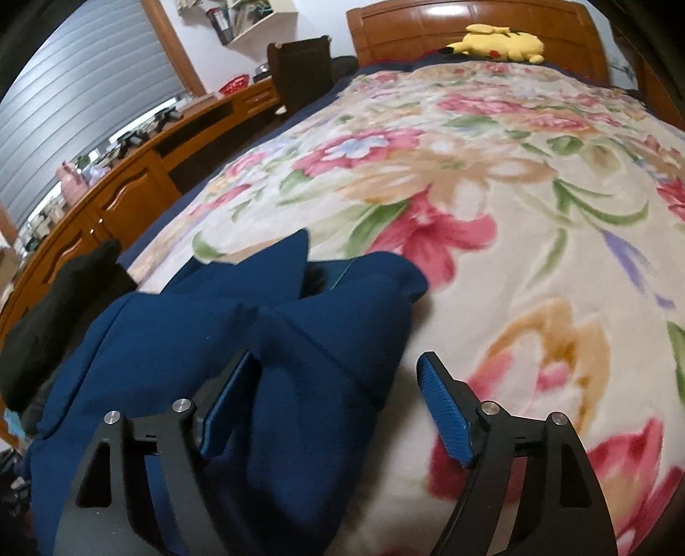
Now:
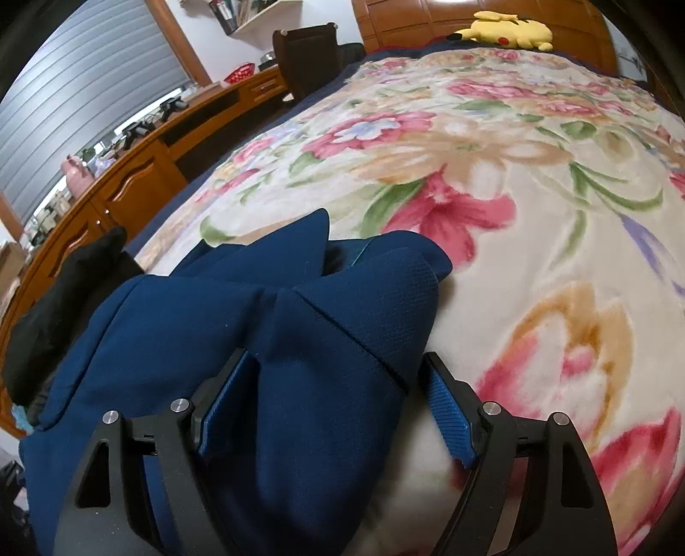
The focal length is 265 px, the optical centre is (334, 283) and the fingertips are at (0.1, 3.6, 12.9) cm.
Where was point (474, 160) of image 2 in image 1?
[458, 180]
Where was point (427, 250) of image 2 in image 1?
[403, 273]
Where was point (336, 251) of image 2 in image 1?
[320, 272]
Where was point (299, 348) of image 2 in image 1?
[284, 363]
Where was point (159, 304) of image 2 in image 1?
[151, 322]
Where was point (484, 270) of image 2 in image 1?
[463, 290]
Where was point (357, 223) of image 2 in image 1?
[342, 243]
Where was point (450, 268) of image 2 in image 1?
[424, 290]
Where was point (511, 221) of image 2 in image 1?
[492, 241]
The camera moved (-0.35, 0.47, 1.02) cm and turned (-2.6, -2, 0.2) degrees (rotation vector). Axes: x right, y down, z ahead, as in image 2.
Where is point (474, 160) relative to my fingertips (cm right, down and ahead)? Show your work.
Match in image 1: (458, 180)
Lens distortion: too large to triangulate
Depth ≈ 20.8 cm
Right of the camera ≈ 13.4 cm
Down from the camera ≈ -11.9 cm
Offset = (right, down, depth) - fingertips = (13.4, -11.9, 20.8) - (0.1, 3.6, 12.9) = (13.3, -15.5, 7.9) cm
Between the fingers? no
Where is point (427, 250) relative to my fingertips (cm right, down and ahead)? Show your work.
Match in image 1: (403, 273)
Lens distortion: too large to triangulate
Depth ≈ 14.7 cm
Right of the camera ≈ 5.4 cm
Down from the camera ≈ -2.0 cm
Offset = (right, down, depth) - fingertips = (5.4, -2.0, 14.7) - (0.1, 3.6, 12.9) = (5.3, -5.6, 1.8) cm
Between the fingers? no
